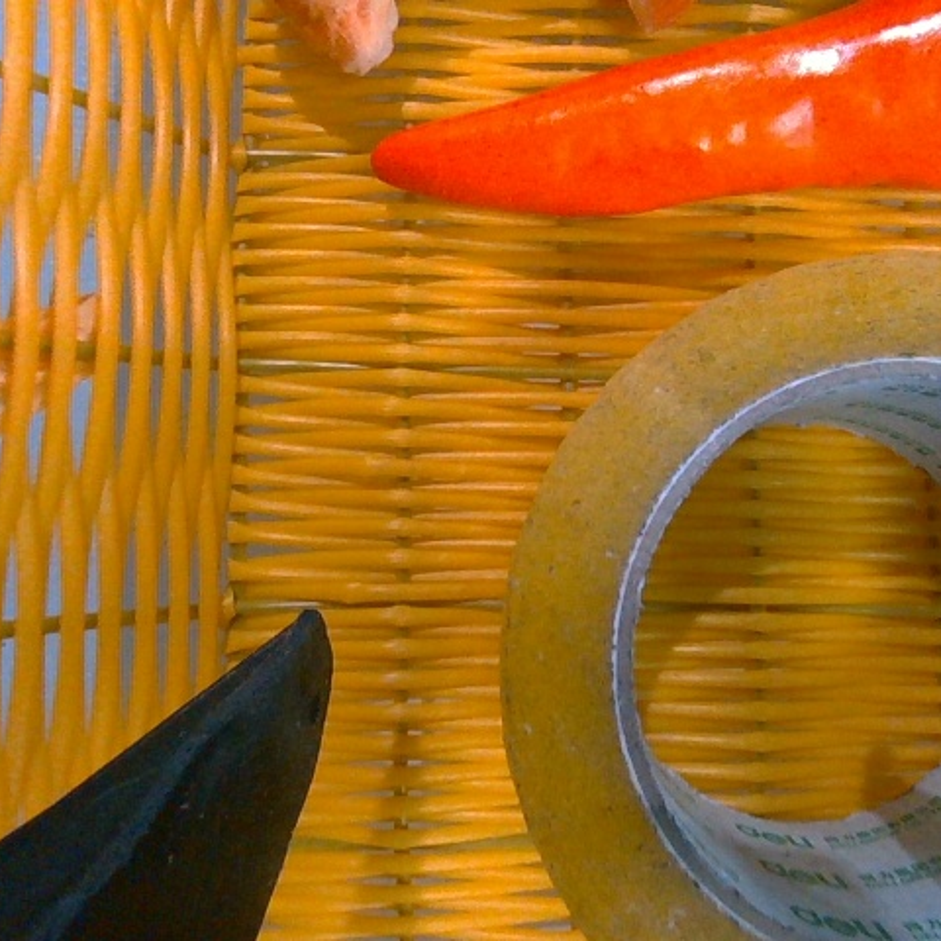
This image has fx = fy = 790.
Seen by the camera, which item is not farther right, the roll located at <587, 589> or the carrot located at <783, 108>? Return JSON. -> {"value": "the roll"}
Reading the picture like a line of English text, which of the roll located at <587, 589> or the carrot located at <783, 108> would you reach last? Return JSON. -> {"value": "the carrot"}
